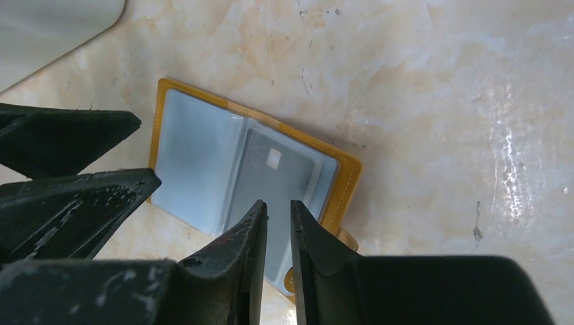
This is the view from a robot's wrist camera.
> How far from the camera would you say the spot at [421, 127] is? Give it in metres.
It's about 0.155 m away.
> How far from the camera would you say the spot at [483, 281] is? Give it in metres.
It's about 0.032 m away.
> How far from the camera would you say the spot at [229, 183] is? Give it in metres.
It's about 0.206 m away.
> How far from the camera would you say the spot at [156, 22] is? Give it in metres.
It's about 0.210 m away.
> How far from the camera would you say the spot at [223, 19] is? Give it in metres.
It's about 0.188 m away.
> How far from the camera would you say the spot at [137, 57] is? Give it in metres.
It's about 0.224 m away.
